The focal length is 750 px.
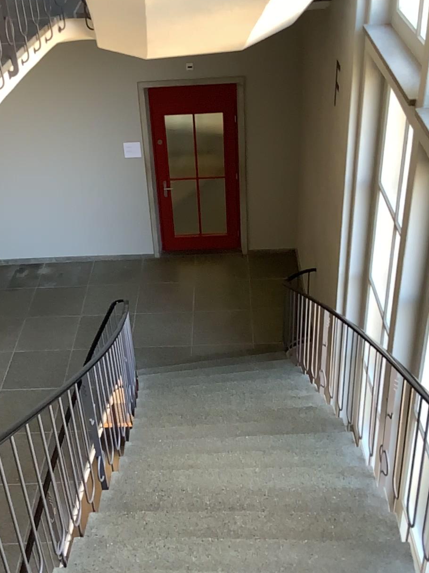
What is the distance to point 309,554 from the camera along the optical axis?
11.4 ft

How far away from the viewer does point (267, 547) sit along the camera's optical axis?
11.7 ft

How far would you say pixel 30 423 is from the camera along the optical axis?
309cm

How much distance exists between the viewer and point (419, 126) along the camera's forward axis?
13.3 ft

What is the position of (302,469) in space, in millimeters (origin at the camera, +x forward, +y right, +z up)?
(4607, 542, -1126)

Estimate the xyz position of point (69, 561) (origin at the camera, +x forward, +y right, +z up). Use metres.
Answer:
(3.45, -0.67, -1.28)

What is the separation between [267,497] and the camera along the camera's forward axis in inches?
164

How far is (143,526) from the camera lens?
12.6 feet

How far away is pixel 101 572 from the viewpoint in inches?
131

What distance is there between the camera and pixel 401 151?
4628mm

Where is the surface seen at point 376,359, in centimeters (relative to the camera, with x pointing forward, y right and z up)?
(458, 99, -45)

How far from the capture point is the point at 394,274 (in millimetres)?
4922
